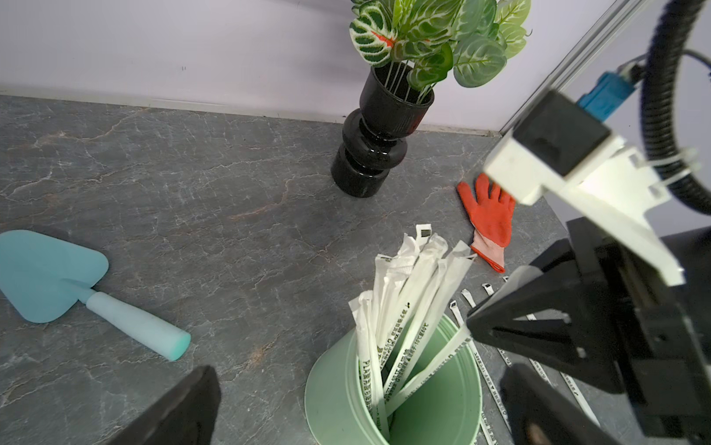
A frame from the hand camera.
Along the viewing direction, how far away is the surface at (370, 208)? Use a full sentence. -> The surface at (370, 208) is at a depth of 49.1 cm.
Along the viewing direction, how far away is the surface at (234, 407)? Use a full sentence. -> The surface at (234, 407) is at a depth of 29.6 cm.
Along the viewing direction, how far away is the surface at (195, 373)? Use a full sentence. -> The surface at (195, 373) is at a depth of 8.7 cm.
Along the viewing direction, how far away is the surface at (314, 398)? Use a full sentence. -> The surface at (314, 398) is at a depth of 29.6 cm.
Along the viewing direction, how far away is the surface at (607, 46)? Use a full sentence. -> The surface at (607, 46) is at a depth of 62.4 cm.
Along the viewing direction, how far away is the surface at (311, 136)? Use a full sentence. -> The surface at (311, 136) is at a depth of 52.8 cm.
